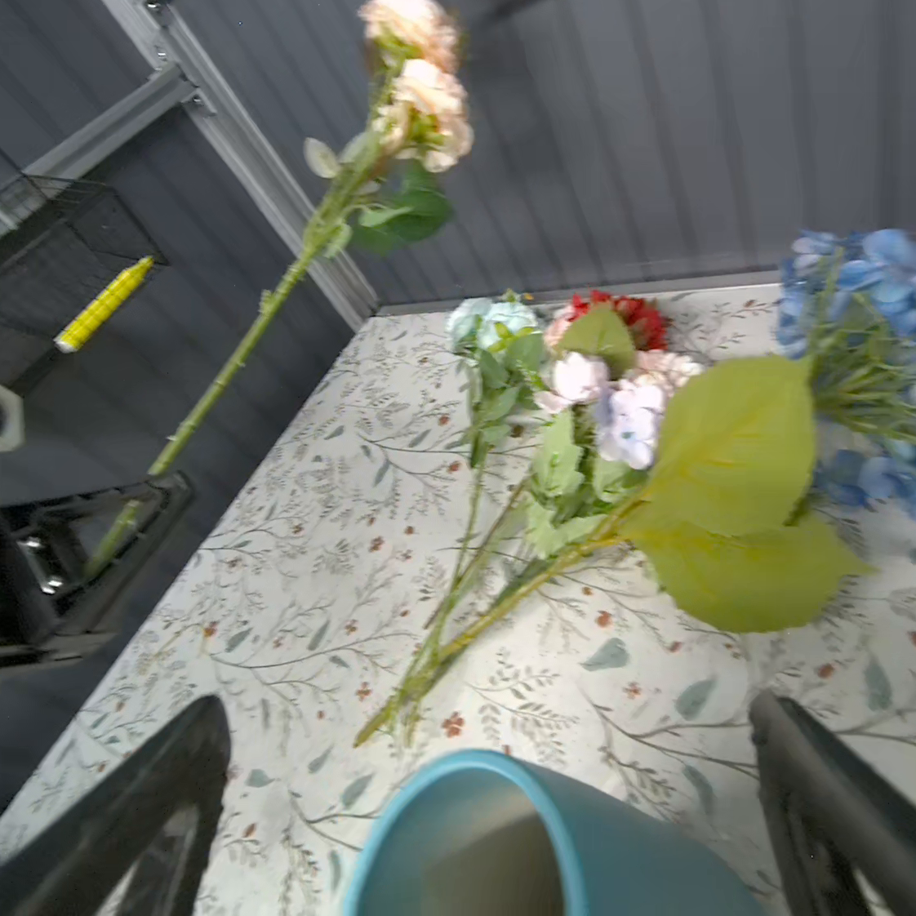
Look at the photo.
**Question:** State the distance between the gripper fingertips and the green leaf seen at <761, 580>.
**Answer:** The gap is 27.7 cm.

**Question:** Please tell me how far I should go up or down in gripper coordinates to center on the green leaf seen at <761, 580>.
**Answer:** Shift 13.8 cm down.

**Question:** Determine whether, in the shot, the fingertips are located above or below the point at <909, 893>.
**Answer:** In the shot, the fingertips are above the point at <909, 893>.

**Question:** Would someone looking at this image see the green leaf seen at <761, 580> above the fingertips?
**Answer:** Yes.

